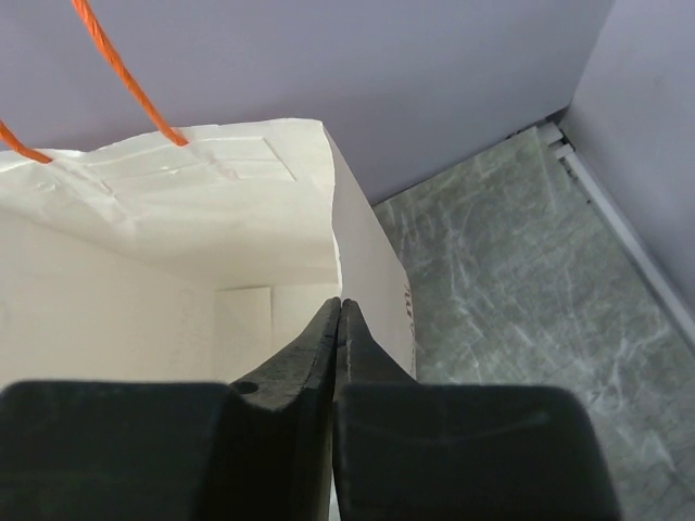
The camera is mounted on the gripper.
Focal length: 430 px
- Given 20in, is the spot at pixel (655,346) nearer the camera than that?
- Yes
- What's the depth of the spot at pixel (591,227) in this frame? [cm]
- ~38.7cm
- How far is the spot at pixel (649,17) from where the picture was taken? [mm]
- ~277mm
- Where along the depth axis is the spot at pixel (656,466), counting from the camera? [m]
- ~0.336m
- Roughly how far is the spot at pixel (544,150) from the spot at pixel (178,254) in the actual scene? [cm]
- ~34.4cm
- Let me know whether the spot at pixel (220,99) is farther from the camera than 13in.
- No
